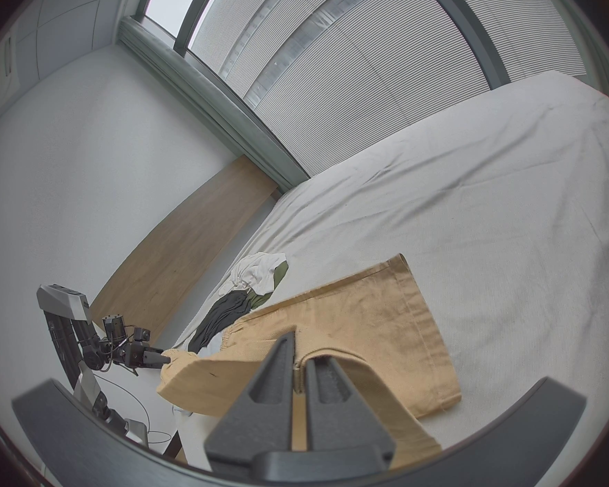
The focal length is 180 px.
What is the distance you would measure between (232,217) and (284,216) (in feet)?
1.391

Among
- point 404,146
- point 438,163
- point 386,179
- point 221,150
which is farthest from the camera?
point 221,150

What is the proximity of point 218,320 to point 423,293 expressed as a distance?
0.567 meters

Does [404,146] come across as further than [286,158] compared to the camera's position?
No

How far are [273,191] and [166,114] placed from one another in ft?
3.511

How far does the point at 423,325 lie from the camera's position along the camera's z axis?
0.191 meters

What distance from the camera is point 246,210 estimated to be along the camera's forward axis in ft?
4.009

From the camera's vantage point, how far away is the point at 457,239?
0.233 m

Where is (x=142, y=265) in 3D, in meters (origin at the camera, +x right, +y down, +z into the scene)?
(-0.866, 0.123, 0.743)

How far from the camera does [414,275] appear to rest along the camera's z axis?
0.832 feet

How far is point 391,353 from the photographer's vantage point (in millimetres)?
197

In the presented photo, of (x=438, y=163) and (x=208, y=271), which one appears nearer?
(x=438, y=163)

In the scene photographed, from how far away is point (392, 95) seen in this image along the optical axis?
739 millimetres

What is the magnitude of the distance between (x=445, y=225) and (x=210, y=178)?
4.238 feet

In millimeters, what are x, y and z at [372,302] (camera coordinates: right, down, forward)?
(109, 95, 271)

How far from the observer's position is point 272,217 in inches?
45.44

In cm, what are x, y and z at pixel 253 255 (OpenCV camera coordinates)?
(-20.2, 4.8, 69.0)

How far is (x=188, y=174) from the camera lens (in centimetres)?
104.9

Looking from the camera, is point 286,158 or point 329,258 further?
point 286,158

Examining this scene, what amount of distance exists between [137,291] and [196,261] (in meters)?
0.374

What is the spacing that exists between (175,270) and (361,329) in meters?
1.004

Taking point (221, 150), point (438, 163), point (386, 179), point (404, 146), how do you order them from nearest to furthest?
1. point (438, 163)
2. point (386, 179)
3. point (404, 146)
4. point (221, 150)

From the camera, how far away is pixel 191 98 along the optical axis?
3.148ft
